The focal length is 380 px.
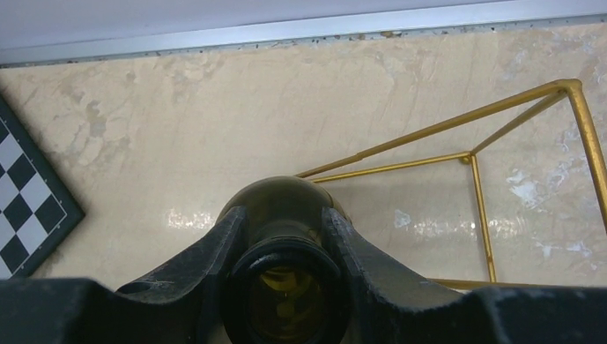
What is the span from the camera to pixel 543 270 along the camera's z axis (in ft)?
1.10

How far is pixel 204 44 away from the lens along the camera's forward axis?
44.0 cm

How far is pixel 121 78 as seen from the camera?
1.516ft

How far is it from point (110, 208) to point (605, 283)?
0.50 metres

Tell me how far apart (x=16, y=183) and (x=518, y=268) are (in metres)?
0.56

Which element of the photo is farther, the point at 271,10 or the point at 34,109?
the point at 34,109

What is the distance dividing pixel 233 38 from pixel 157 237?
243 mm

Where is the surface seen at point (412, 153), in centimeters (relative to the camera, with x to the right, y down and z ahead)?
(10.4, -1.7, 37.2)

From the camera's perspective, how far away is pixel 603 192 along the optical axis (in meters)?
0.15

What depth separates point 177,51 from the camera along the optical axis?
44.7 centimetres

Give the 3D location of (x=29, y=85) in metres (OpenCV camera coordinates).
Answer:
(-0.370, -0.117, 0.496)

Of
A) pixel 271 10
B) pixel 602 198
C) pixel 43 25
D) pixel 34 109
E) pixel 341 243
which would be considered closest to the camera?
pixel 341 243

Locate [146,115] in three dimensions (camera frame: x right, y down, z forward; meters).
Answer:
(-0.187, -0.067, 0.448)

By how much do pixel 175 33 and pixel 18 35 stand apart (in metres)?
0.23

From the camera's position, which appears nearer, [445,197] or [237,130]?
[445,197]

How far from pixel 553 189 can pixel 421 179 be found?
0.363ft

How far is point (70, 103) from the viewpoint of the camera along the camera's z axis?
477mm

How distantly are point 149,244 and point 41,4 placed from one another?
293 mm

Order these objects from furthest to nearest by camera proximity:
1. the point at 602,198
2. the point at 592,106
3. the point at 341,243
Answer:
the point at 592,106, the point at 602,198, the point at 341,243

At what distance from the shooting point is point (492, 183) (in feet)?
1.16

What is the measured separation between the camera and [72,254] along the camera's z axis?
454 mm

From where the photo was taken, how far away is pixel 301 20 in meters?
0.41

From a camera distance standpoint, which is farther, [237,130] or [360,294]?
[237,130]
